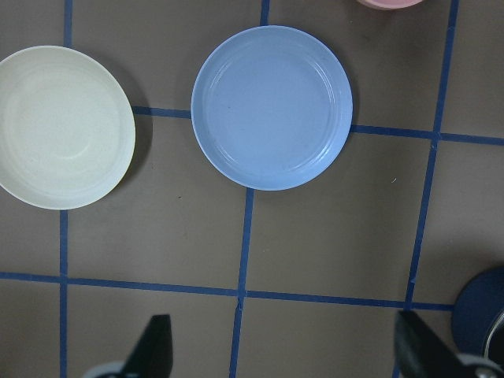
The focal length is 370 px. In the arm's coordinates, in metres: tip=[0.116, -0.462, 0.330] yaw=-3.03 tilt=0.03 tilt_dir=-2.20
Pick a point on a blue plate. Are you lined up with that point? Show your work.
Blue plate: pixel (272, 107)
Spot straight below the gripper: (258, 209)
Error right in the image: about 0.021 m
Error up in the image: about 0.134 m
Image right, in the arm's axes = (cos(yaw), sin(yaw)) = (cos(-3.03), sin(-3.03)) = (-0.994, -0.111)
Image up, in the arm's axes = (-sin(yaw), cos(yaw)) = (0.111, -0.994)
Move = error right * image right + error up * image up = 0.021 * (-0.994, -0.111) + 0.134 * (0.111, -0.994) = (-0.006, -0.136) m
New position = tip + move = (0.116, -0.462) + (-0.006, -0.136) = (0.110, -0.598) m
Distance to move = sqrt((-0.006)^2 + (-0.136)^2) = 0.136 m
Lined up (within 0.02 m)? 0.136 >= 0.02, so no
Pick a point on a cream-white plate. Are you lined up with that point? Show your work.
Cream-white plate: pixel (58, 127)
Spot straight below the gripper: (258, 209)
Error right in the image: about -0.256 m
Error up in the image: about 0.116 m
Image right, in the arm's axes = (cos(yaw), sin(yaw)) = (cos(-3.03), sin(-3.03)) = (-0.994, -0.111)
Image up, in the arm's axes = (-sin(yaw), cos(yaw)) = (0.111, -0.994)
Move = error right * image right + error up * image up = -0.256 * (-0.994, -0.111) + 0.116 * (0.111, -0.994) = (0.267, -0.087) m
New position = tip + move = (0.116, -0.462) + (0.267, -0.087) = (0.383, -0.549) m
Distance to move = sqrt(0.267^2 + (-0.087)^2) = 0.281 m
Lined up (within 0.02 m)? 0.281 >= 0.02, so no
